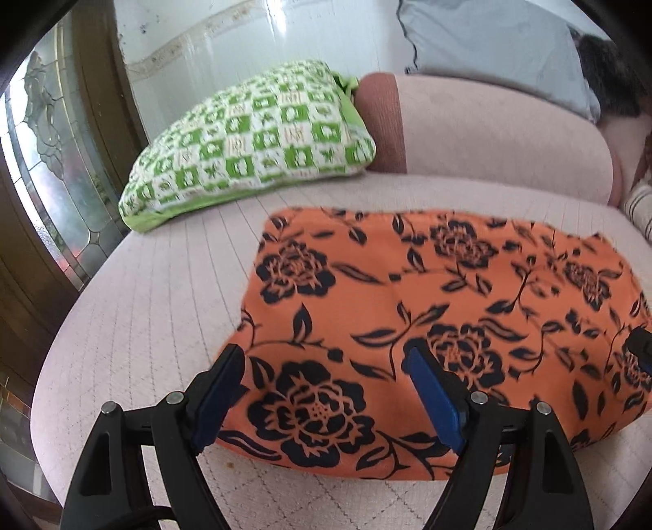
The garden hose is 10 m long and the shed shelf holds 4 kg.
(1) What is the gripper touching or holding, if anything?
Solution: The gripper's open fingers are at the orange floral pillow, but they don't appear to have gripped it.
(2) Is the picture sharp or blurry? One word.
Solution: Sharp
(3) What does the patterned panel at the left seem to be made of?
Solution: Leaded glass
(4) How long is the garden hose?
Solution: The garden hose is 10 m long.
(5) Does the pale quilted cushion at 163,285 sit beyond the 59 cm mark from the camera?
Solution: no
